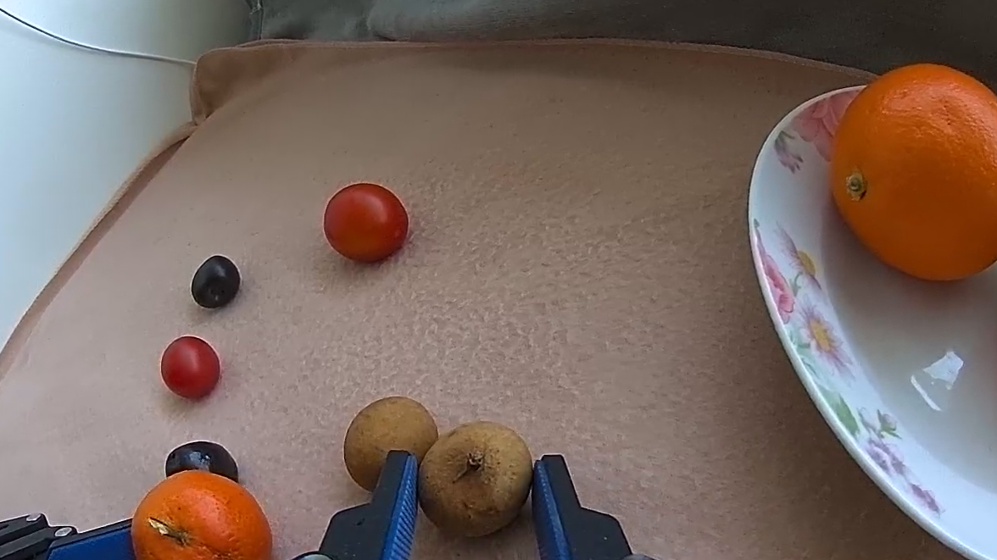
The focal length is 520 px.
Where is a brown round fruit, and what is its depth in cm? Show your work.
Pixel: (476, 473)
Endpoints: (475, 423), (475, 536)
Size in pixels = 536 - 423 = 113 px
Real size: about 2.7 cm
Distance = focal length * real size / size in pixels = 520 * 2.7 / 113 = 12.4 cm
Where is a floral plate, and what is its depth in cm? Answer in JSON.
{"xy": [910, 385], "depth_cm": 10.1}
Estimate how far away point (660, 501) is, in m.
0.12
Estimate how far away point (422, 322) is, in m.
0.17
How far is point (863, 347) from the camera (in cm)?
10.8
